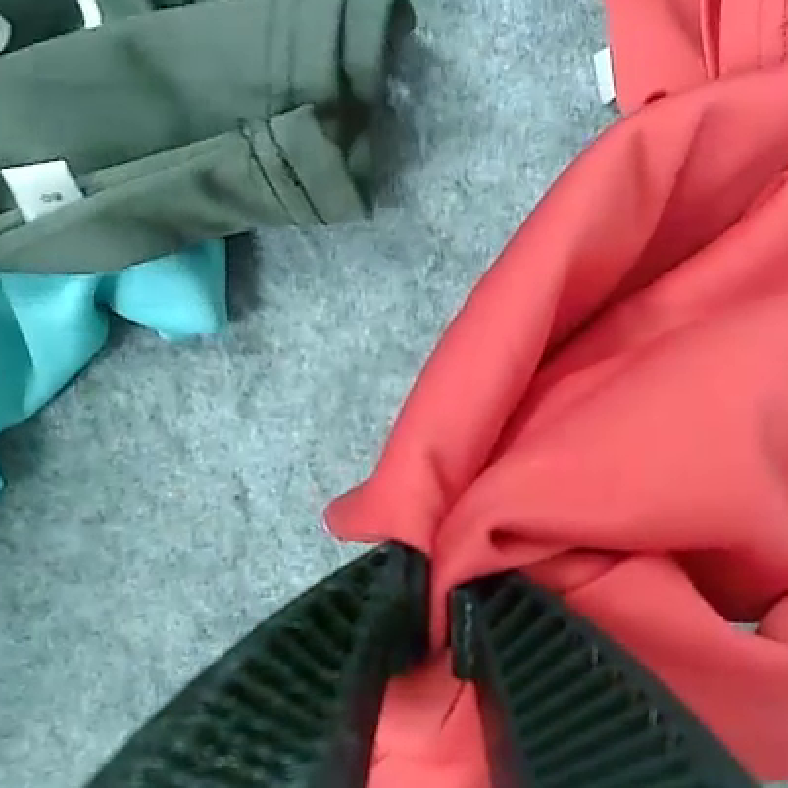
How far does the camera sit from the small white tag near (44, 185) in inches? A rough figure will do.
Roughly 9 inches.

